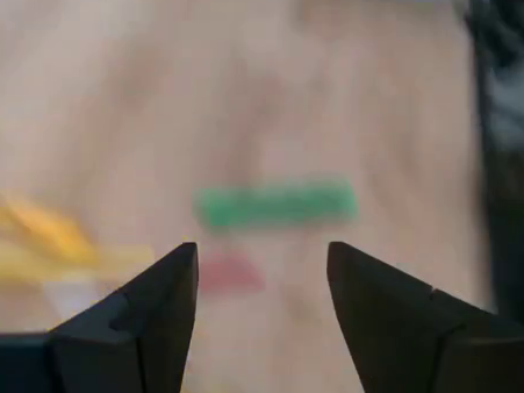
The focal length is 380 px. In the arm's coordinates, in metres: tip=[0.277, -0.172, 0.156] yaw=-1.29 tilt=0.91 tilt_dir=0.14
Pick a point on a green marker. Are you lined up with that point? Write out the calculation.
Green marker: at (284, 204)
Spot straight below the gripper: (204, 353)
Gap right in the picture ≈ 0.059 m
Gap up in the picture ≈ 0.113 m
Picture right, in the arm's axes = (cos(yaw), sin(yaw)) = (cos(-1.29), sin(-1.29)) = (0.277, -0.961)
Picture up, in the arm's axes = (-sin(yaw), cos(yaw)) = (0.961, 0.277)
Move = gap right * picture right + gap up * picture up = 0.059 * (0.277, -0.961) + 0.113 * (0.961, 0.277) = (0.125, -0.025) m
Goal = tip + move = (0.277, -0.172) + (0.125, -0.025) = (0.402, -0.197) m
Length of the move = sqrt(0.125^2 + (-0.025)^2) = 0.127 m
Lined up (within 0.02 m)? 0.127 >= 0.02, so no
